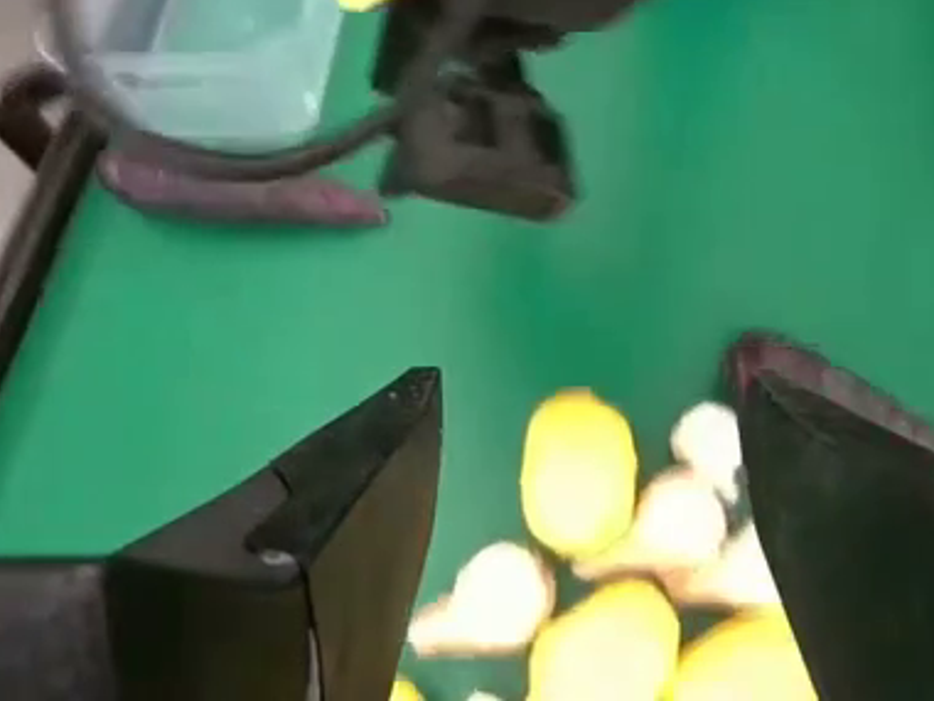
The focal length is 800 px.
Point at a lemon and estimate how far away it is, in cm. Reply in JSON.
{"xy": [578, 466], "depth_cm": 34.0}
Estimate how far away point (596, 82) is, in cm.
47.8
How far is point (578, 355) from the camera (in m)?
0.404
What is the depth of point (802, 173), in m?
0.440
